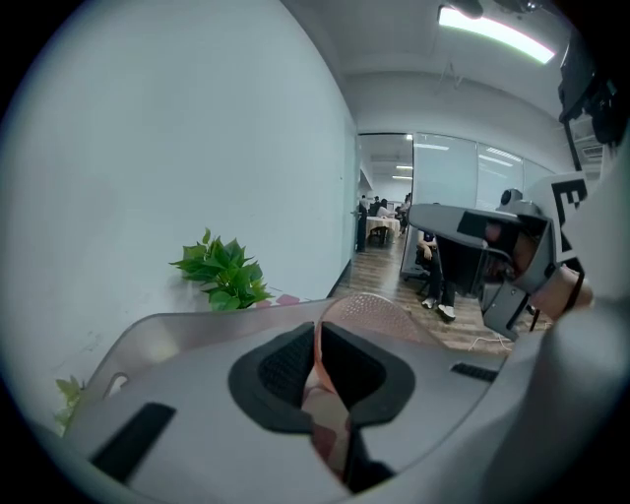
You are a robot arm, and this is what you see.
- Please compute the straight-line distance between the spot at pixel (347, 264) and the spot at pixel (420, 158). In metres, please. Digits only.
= 1.969
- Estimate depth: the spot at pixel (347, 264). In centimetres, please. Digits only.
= 224.6
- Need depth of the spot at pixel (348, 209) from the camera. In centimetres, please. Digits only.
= 181.1
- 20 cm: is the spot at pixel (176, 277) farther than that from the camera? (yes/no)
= Yes
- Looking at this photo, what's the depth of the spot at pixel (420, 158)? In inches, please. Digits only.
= 66.7
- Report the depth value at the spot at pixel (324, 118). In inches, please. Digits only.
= 35.4
